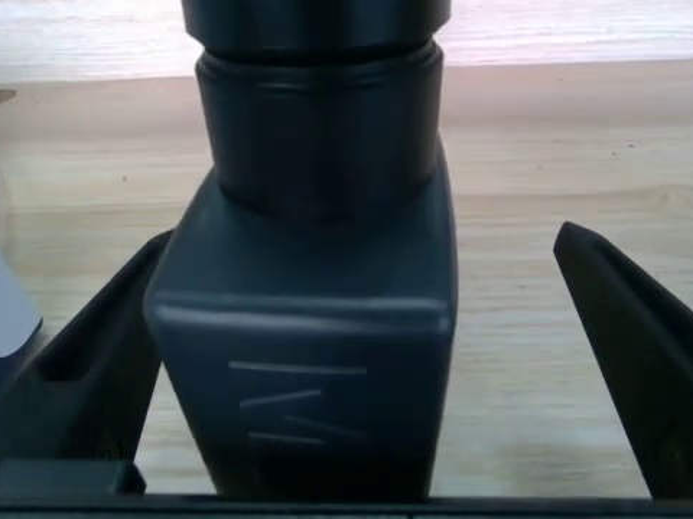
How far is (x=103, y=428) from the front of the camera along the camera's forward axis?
0.07m

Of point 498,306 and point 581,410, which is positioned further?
point 498,306

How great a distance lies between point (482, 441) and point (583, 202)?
0.511 ft

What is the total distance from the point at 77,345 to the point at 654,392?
0.336ft

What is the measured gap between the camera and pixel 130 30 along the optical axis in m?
0.42

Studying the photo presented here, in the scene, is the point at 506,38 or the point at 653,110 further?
the point at 506,38

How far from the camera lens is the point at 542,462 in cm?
14.1

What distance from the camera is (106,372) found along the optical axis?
0.08 metres

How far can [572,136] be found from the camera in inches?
12.04

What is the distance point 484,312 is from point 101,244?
189mm

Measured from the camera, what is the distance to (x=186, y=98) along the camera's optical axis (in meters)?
0.40

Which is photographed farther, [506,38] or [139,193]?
[506,38]

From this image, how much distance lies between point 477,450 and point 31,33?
20.12 inches

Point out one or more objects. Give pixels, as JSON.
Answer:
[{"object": "dark square bottle", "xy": [315, 332]}]

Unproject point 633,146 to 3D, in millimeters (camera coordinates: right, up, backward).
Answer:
(177, 70, -291)

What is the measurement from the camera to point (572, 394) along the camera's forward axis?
15.9cm

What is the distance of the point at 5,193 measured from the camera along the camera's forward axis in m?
0.28

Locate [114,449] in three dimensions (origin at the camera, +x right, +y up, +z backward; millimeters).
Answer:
(-39, -32, -79)
